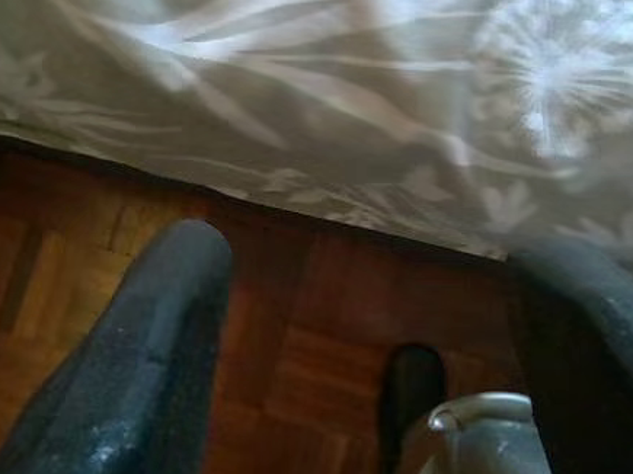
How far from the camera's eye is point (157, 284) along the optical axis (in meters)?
0.08

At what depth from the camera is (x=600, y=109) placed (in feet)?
0.85

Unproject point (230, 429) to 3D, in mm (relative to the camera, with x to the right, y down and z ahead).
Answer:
(-99, 221, 678)

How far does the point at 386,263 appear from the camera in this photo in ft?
2.26

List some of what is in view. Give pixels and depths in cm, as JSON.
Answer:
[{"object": "wooden parquet floor", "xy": [2, 301], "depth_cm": 70.2}]

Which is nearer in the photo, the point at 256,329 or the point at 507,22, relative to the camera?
the point at 507,22

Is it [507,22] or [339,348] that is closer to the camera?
[507,22]

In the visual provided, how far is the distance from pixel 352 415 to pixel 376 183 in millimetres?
437

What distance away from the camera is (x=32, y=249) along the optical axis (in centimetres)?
70.4

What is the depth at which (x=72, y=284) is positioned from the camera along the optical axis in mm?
699

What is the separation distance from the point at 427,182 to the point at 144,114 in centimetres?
14.9

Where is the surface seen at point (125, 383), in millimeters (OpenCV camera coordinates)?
(-20, 15, 61)

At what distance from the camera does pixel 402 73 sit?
25.7cm

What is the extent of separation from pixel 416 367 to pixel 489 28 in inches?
18.83

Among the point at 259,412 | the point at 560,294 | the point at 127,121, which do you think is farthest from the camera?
the point at 259,412

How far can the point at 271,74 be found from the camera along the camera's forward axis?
0.870ft

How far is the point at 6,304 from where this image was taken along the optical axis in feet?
2.30

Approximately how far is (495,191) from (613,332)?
0.23m
